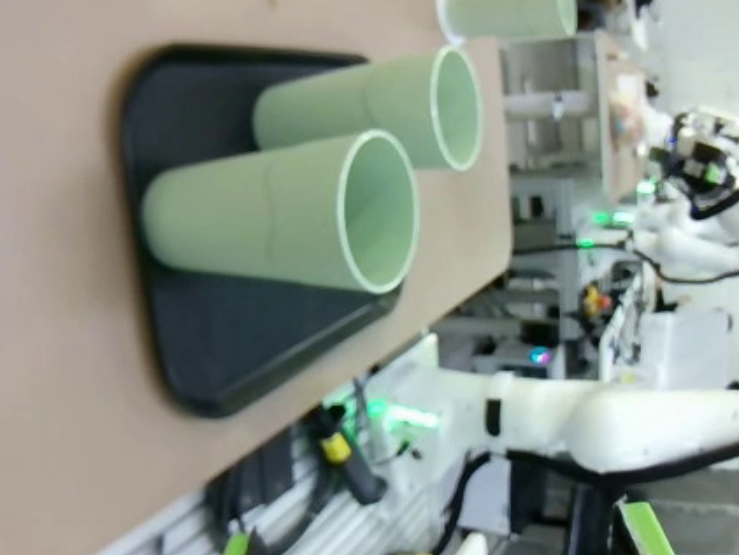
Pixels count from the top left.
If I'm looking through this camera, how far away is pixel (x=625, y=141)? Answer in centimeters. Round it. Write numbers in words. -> one hundred ninety-seven centimetres
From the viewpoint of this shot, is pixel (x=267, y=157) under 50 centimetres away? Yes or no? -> yes
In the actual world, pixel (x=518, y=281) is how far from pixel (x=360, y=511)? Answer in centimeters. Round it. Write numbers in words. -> two hundred fourteen centimetres
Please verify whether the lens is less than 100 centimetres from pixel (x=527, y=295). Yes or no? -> no
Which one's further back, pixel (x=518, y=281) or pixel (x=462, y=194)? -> pixel (x=518, y=281)
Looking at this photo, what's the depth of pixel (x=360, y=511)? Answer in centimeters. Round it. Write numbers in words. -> ninety-four centimetres
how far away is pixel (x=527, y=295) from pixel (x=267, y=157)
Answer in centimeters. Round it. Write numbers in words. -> two hundred sixty-seven centimetres
